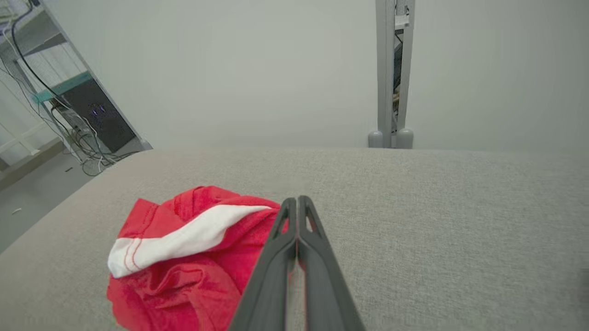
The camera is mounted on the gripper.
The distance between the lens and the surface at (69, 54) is 1579 mm.
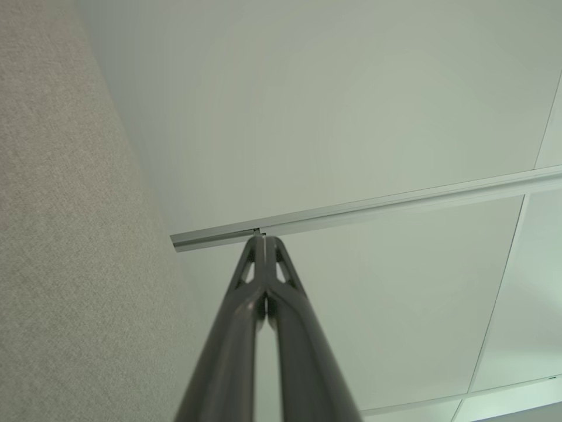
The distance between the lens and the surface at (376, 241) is 832 mm.
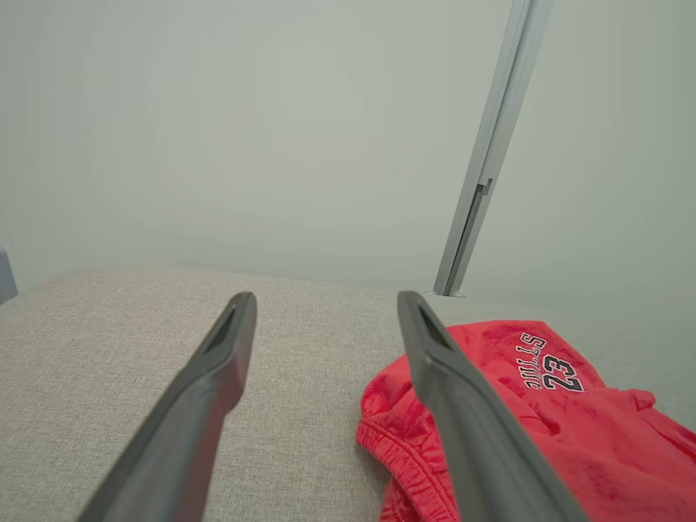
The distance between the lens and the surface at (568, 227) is 788 mm.
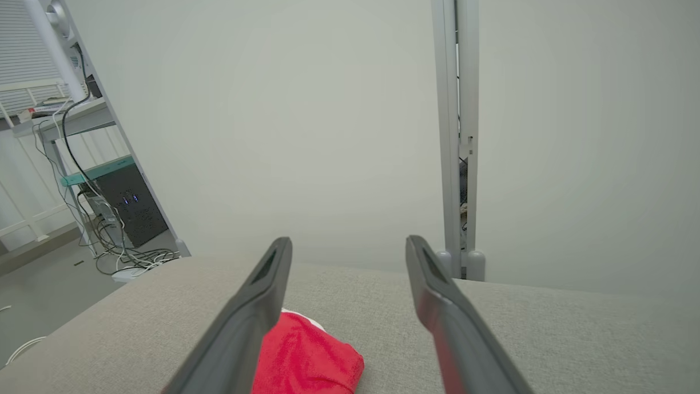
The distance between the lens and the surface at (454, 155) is 577 mm.
